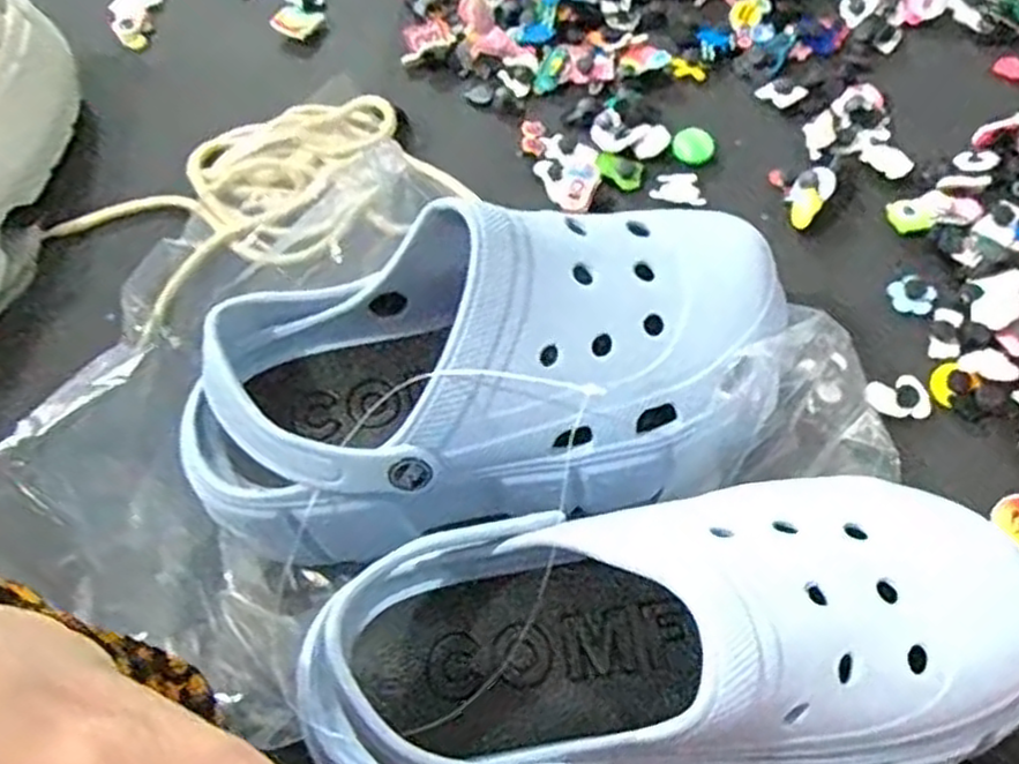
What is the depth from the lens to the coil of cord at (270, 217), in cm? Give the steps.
Edge pixels: (43, 242), (374, 97)
True size across the line of sight ≈ 20.6 cm
Apparent size = √((374 - 43)² + (242 - 97)²) = 361 px
Focal length ≈ 820 px
Depth = focal length × true size / apparent size = 820 × 20.6 / 361 = 46.8 cm
